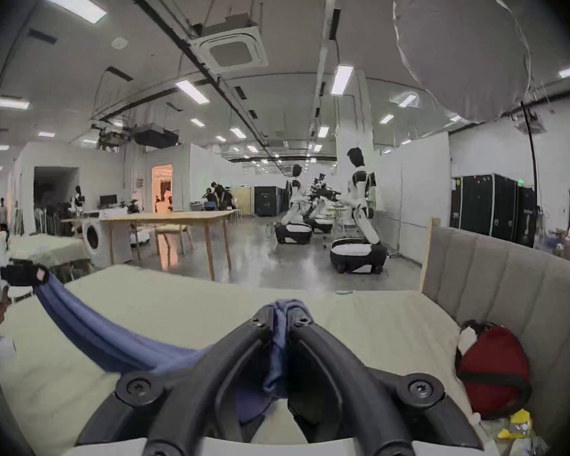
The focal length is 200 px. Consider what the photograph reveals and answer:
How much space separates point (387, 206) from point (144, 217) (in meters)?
3.68

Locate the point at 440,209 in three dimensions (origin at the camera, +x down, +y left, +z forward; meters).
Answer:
(-0.221, -1.925, 1.916)

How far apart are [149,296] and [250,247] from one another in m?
2.94

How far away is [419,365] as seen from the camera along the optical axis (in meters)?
0.37

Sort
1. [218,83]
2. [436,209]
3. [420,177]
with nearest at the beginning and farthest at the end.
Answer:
[436,209]
[420,177]
[218,83]

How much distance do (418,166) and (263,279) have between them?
101.83 inches

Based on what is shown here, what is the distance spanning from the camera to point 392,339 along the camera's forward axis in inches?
20.41

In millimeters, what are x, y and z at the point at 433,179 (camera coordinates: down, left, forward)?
(-619, -1907, 1985)

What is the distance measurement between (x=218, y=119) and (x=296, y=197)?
21.055 feet

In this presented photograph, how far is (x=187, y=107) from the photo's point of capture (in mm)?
6848

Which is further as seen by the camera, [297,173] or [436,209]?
[297,173]

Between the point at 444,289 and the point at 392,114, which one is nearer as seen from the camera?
the point at 444,289

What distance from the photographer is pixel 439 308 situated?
24.29 inches

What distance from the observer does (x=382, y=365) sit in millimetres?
412

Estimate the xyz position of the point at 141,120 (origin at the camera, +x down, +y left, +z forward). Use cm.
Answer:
(-427.8, 567.3, 557.8)

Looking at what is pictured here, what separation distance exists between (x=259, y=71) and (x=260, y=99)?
1913 mm

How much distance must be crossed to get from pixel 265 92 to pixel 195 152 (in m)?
3.55

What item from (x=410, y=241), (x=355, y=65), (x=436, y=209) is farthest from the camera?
(x=355, y=65)

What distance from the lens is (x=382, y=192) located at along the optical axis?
3.37m

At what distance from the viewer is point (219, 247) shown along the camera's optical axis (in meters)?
3.66

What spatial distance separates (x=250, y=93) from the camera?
6.38m

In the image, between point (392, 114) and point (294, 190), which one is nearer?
point (294, 190)

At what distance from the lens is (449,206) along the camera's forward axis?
176.6cm
